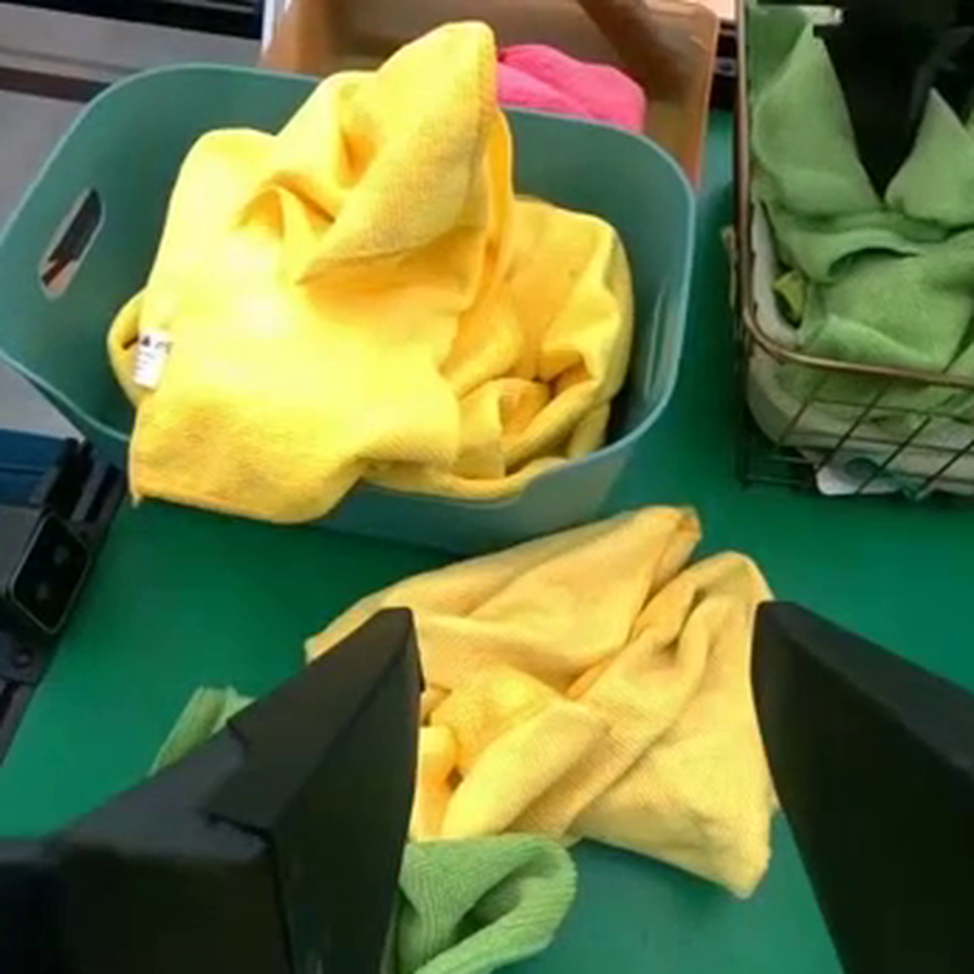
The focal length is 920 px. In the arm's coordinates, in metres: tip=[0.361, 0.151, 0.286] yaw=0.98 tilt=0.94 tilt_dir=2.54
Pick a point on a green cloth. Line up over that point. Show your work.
Green cloth: pixel (487, 887)
Spot straight below the gripper: (519, 935)
Error right in the image: about -0.011 m
Error up in the image: about 0.016 m
Image right, in the arm's axes = (cos(yaw), sin(yaw)) = (cos(0.98), sin(0.98)) = (0.557, 0.830)
Image up, in the arm's axes = (-sin(yaw), cos(yaw)) = (-0.830, 0.557)
Move = error right * image right + error up * image up = -0.011 * (0.557, 0.830) + 0.016 * (-0.830, 0.557) = (-0.019, 0.000) m
New position = tip + move = (0.361, 0.151) + (-0.019, 0.000) = (0.342, 0.151) m
Distance to move = sqrt((-0.019)^2 + 0.000^2) = 0.019 m
Lined up before the move (within 0.02 m)? 0.019 < 0.02, so yes
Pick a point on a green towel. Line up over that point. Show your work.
Green towel: pixel (964, 272)
Spot straight below the gripper: (519, 935)
Error right in the image: about 0.180 m
Error up in the image: about 0.235 m
Image right, in the arm's axes = (cos(yaw), sin(yaw)) = (cos(0.98), sin(0.98)) = (0.557, 0.830)
Image up, in the arm's axes = (-sin(yaw), cos(yaw)) = (-0.830, 0.557)
Move = error right * image right + error up * image up = 0.180 * (0.557, 0.830) + 0.235 * (-0.830, 0.557) = (-0.095, 0.280) m
New position = tip + move = (0.361, 0.151) + (-0.095, 0.280) = (0.266, 0.431) m
Distance to move = sqrt((-0.095)^2 + 0.280^2) = 0.296 m
Lined up before the move (within 0.02 m)? 0.296 >= 0.02, so no
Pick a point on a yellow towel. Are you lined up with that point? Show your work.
Yellow towel: pixel (374, 326)
Spot straight below the gripper: (519, 935)
Error right in the image: about -0.053 m
Error up in the image: about 0.198 m
Image right, in the arm's axes = (cos(yaw), sin(yaw)) = (cos(0.98), sin(0.98)) = (0.557, 0.830)
Image up, in the arm's axes = (-sin(yaw), cos(yaw)) = (-0.830, 0.557)
Move = error right * image right + error up * image up = -0.053 * (0.557, 0.830) + 0.198 * (-0.830, 0.557) = (-0.194, 0.066) m
New position = tip + move = (0.361, 0.151) + (-0.194, 0.066) = (0.167, 0.217) m
Distance to move = sqrt((-0.194)^2 + 0.066^2) = 0.205 m
Lined up (within 0.02 m)? 0.205 >= 0.02, so no
